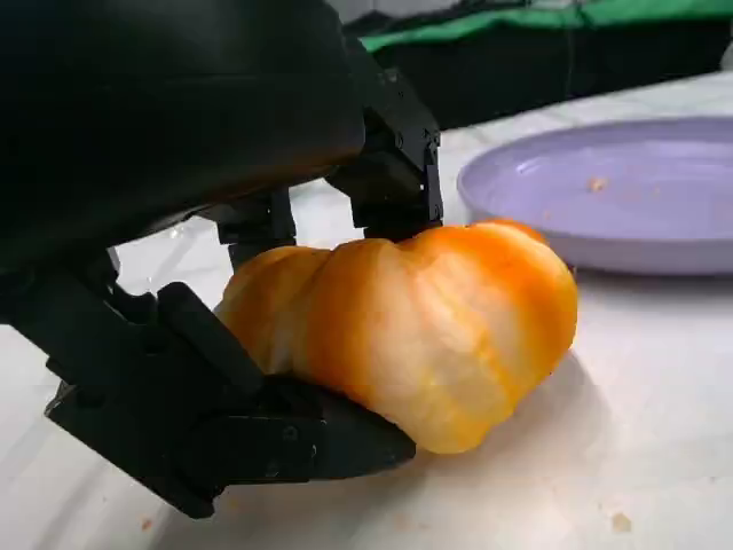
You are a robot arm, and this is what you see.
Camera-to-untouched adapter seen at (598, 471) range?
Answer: I can't find the untouched adapter in this picture.
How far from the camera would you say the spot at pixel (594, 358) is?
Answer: Maybe 155mm.
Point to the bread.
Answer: (414, 334)
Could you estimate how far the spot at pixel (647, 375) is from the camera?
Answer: About 144mm from the camera.
